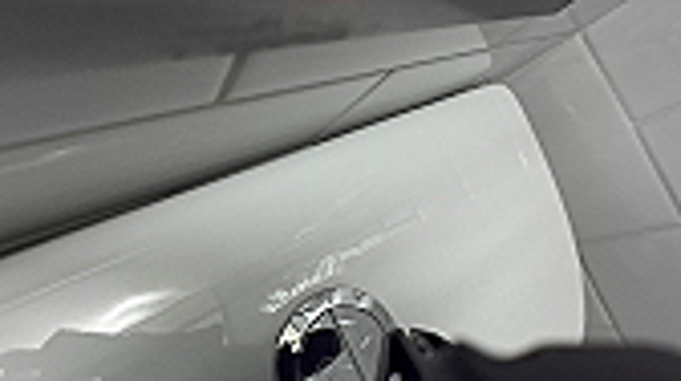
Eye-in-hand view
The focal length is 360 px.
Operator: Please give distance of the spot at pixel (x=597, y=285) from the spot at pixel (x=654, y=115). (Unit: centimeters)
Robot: roughly 14.8 cm
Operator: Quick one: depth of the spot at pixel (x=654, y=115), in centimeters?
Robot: Its depth is about 26.0 cm.
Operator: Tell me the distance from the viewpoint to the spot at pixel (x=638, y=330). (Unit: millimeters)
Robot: About 303 mm.
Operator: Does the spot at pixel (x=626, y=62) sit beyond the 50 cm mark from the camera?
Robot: No.
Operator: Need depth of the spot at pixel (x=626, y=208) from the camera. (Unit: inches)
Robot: Its depth is about 11.2 in.
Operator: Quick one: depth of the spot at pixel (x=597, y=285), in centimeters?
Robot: 31.7 cm.
